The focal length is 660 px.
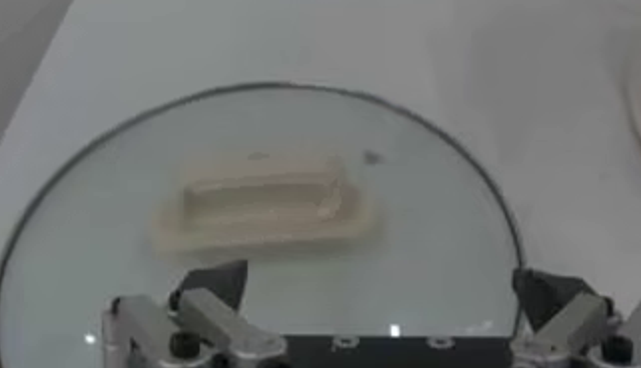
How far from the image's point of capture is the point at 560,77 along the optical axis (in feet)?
1.532

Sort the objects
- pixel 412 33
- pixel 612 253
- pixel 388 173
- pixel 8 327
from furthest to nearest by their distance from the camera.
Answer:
1. pixel 412 33
2. pixel 388 173
3. pixel 612 253
4. pixel 8 327

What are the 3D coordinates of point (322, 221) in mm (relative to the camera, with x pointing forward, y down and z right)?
(332, 18, 1)

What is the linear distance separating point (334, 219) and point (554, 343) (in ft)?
0.602

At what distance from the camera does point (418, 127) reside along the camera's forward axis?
1.375 feet

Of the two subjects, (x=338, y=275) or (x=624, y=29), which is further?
(x=624, y=29)

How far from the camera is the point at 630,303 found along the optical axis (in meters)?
0.333

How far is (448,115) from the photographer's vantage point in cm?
43.6

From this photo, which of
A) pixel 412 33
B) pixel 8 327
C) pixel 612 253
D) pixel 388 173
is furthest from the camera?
pixel 412 33

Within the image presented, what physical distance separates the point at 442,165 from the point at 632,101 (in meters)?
0.149

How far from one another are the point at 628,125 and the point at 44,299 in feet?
1.199

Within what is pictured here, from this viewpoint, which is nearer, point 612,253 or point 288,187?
point 288,187

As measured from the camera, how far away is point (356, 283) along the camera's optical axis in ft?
1.108

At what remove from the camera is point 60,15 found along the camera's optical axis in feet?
1.965

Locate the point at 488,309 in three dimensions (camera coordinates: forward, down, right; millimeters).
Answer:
(327, 61, 83)

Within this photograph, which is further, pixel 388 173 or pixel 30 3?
pixel 30 3

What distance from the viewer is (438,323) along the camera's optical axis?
1.055ft

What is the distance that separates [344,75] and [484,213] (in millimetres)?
153

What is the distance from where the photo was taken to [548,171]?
0.399m

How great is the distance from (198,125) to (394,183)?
0.424ft

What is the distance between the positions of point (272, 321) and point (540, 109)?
0.784 feet

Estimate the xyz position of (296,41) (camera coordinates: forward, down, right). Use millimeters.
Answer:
(493, -108, -18)

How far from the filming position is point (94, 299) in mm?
329
